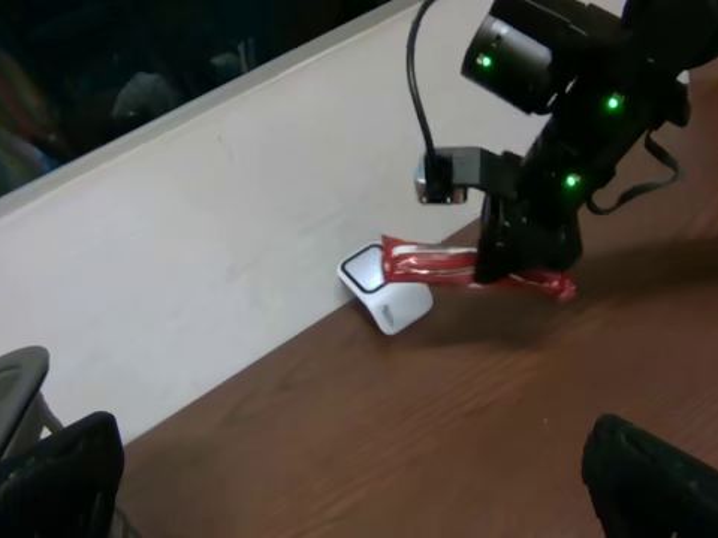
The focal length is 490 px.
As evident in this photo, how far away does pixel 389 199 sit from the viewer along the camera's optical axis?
76.8 cm

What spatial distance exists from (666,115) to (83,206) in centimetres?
61.6

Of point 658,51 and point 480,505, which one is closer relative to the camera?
point 658,51

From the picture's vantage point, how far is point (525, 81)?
316 mm

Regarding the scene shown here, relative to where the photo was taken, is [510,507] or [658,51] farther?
[510,507]

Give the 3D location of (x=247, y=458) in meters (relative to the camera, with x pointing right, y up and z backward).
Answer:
(-0.134, -0.227, -0.578)

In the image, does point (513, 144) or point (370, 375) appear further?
point (513, 144)

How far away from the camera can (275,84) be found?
651 millimetres

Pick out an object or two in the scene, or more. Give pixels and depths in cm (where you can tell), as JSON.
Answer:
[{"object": "pale wall strip", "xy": [168, 301], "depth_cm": 67.5}, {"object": "dark window", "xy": [18, 90]}]

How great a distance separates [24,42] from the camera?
0.615 meters

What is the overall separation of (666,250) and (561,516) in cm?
37.2

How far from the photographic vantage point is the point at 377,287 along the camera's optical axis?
0.661 metres

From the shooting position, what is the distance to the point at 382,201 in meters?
0.763

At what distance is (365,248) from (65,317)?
419 millimetres

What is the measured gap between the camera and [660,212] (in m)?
0.664

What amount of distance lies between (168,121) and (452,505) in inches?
22.44

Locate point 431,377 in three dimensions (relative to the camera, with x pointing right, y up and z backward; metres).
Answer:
(0.084, -0.127, -0.572)

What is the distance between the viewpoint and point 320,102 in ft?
2.237
